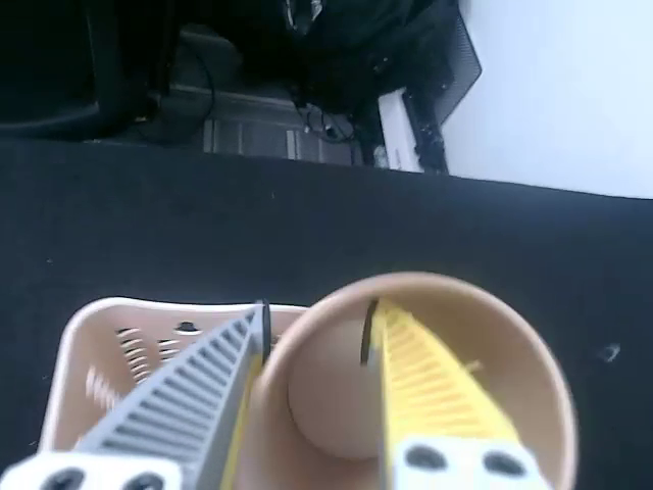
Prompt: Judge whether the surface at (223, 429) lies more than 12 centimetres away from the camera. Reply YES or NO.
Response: NO.

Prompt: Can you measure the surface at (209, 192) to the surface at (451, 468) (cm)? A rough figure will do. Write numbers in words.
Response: Thirty-four centimetres.

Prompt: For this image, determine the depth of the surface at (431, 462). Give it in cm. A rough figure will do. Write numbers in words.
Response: Eight centimetres.

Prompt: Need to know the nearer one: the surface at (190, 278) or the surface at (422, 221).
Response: The surface at (190, 278).

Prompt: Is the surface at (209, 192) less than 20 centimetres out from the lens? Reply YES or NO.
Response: NO.

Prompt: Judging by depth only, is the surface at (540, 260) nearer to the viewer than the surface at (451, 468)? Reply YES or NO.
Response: NO.

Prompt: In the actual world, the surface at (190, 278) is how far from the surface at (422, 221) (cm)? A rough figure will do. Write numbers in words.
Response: Twenty-one centimetres.

